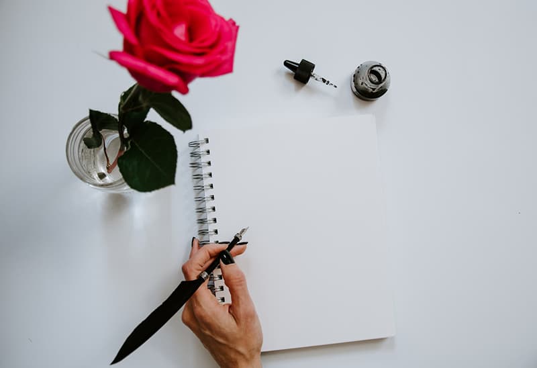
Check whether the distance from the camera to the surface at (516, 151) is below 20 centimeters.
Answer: Nope
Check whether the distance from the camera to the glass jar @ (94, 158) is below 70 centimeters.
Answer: Yep
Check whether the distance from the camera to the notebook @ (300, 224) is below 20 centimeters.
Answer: Nope
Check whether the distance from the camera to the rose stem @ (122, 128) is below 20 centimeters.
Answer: Nope
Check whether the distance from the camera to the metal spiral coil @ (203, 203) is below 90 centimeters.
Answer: Yep
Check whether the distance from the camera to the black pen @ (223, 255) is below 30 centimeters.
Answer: Nope
